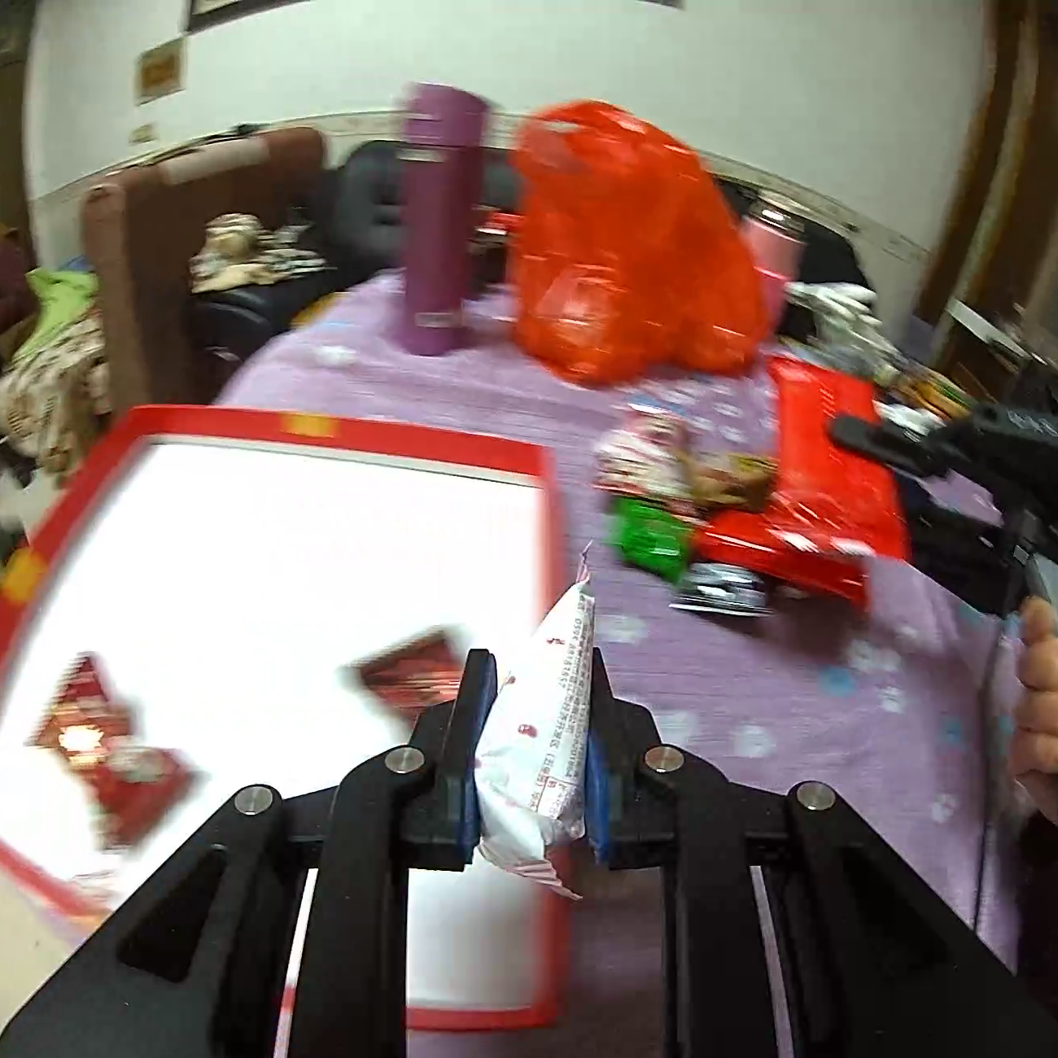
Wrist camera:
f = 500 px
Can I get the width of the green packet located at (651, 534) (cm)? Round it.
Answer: ~5 centimetres.
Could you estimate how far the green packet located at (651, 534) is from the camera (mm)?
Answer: ~261 millimetres.
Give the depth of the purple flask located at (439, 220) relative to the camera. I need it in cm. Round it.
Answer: ~32 centimetres.
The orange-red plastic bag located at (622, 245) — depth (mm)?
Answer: ~349 millimetres.
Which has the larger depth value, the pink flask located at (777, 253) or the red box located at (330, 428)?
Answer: The pink flask.
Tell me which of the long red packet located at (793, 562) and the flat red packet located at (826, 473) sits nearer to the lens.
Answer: The flat red packet.
